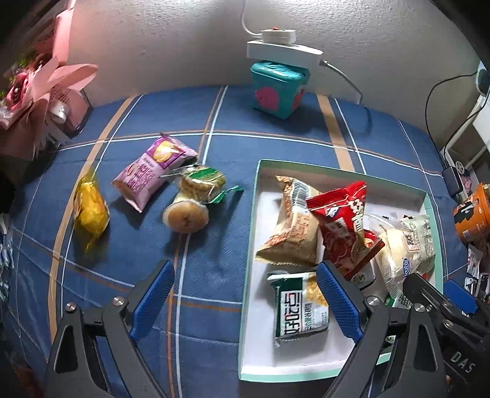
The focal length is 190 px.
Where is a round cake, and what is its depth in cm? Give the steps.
Position in the image: (185, 215)
Edges: (162, 216), (209, 216)
Size in pixels = 209 - 162 = 47 px
Actual size ≈ 4.9 cm
Distance = focal length · actual size / size in pixels = 190 · 4.9 / 47 = 19.8 cm
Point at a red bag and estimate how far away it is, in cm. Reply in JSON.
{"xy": [342, 221], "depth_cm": 13.4}
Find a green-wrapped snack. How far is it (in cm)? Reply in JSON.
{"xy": [201, 183], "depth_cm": 18.5}
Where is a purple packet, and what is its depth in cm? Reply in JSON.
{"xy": [150, 174], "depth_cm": 20.2}
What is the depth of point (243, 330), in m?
0.155
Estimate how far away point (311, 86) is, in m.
0.317
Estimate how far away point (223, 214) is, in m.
0.214
